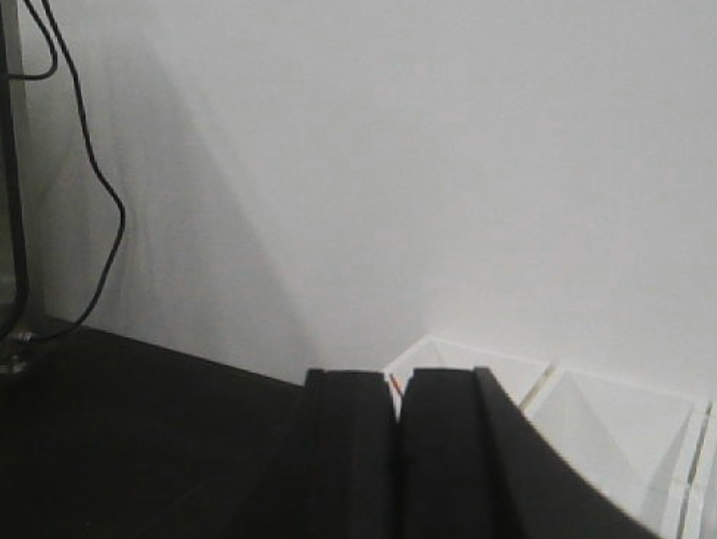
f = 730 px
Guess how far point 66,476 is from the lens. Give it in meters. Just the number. 0.791
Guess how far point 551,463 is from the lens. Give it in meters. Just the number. 0.091
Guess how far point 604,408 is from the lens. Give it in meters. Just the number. 0.769
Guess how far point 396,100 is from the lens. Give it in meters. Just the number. 0.812
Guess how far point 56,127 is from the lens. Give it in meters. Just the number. 1.103
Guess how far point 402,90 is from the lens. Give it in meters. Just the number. 0.805
